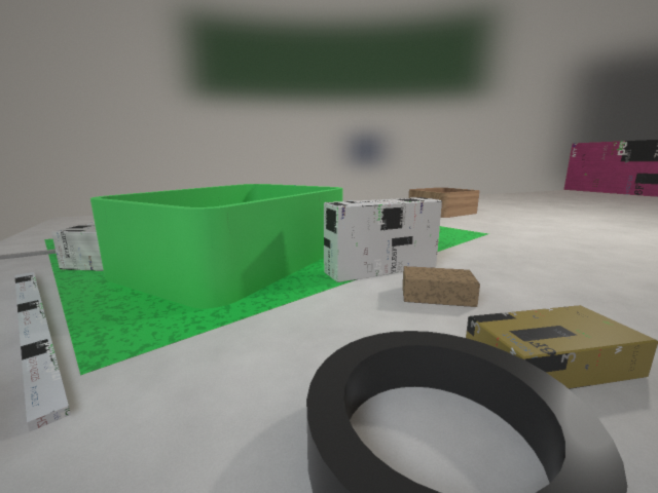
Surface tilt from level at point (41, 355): 0 deg
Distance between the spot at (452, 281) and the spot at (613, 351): 106 millimetres
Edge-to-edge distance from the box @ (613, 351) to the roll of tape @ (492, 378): 4 millimetres
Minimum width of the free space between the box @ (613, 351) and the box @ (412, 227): 132 millimetres
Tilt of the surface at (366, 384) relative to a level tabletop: 90 deg
